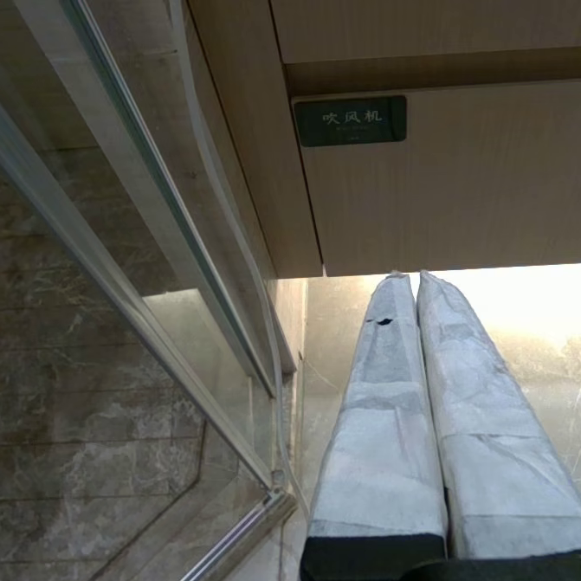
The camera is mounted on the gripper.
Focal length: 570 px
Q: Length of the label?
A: Around 0.097 metres
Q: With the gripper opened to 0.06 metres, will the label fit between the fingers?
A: Yes
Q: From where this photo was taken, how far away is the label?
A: Around 0.502 metres
